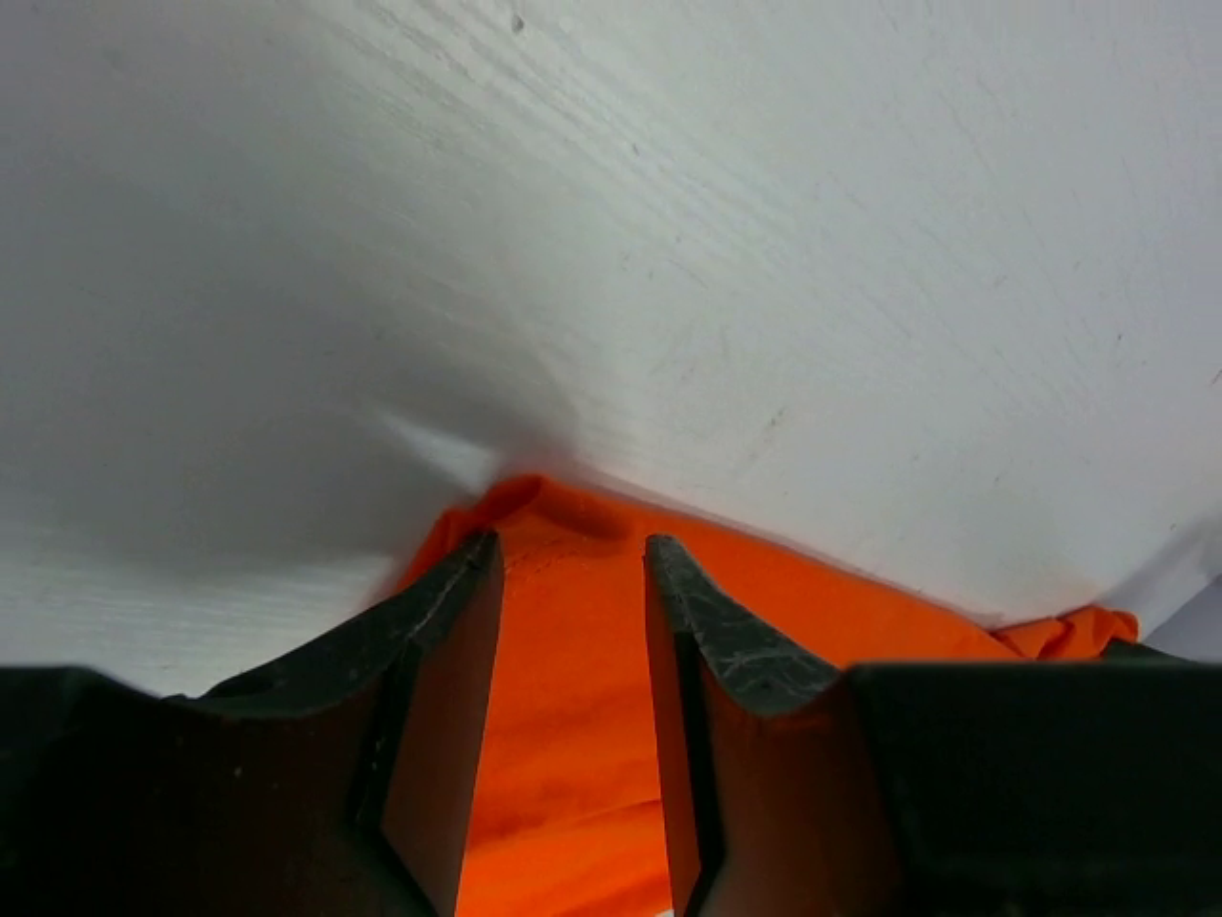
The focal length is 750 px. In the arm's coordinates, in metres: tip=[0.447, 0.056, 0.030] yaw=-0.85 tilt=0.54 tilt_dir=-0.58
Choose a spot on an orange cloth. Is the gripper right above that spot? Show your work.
Orange cloth: at (575, 707)
Spot straight below the gripper: (551, 524)
Error right in the picture ≈ 0.006 m
Error up in the picture ≈ -0.085 m
Picture right, in the arm's axes = (cos(yaw), sin(yaw)) = (cos(-0.85), sin(-0.85)) = (0.660, -0.751)
Picture up, in the arm's axes = (-sin(yaw), cos(yaw)) = (0.751, 0.660)
Move = error right × picture right + error up × picture up = 0.006 × (0.660, -0.751) + (-0.085) × (0.751, 0.660) = (-0.060, -0.061) m
New position = tip + move = (0.447, 0.056) + (-0.060, -0.061) = (0.387, -0.005) m
Length of the move = √((-0.060)² + (-0.061)²) = 0.086 m
Lined up (within 0.02 m)? 0.086 ≥ 0.02, so no
